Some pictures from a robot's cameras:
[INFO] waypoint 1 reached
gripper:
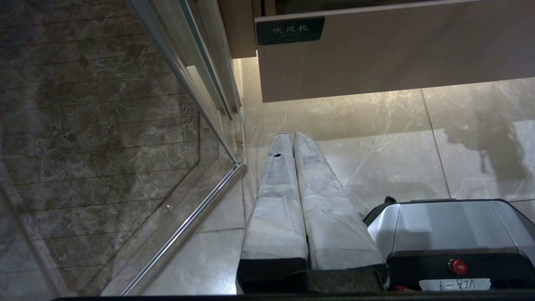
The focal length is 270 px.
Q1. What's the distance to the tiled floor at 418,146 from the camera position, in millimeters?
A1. 775 mm

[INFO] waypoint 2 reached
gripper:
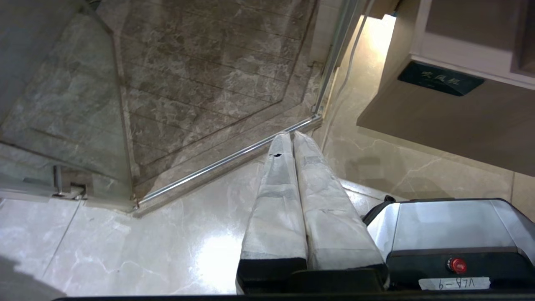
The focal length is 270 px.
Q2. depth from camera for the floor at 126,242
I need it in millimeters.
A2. 689 mm

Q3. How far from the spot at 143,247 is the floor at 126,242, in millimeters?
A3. 48 mm

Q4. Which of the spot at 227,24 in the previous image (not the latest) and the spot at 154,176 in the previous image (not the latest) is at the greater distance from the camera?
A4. The spot at 154,176 in the previous image (not the latest)

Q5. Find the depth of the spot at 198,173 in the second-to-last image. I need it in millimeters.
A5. 737 mm

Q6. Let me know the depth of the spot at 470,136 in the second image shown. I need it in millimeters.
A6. 481 mm

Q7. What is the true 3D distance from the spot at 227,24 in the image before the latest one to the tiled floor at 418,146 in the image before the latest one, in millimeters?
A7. 607 mm

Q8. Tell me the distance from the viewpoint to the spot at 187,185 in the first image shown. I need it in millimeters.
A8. 728 mm

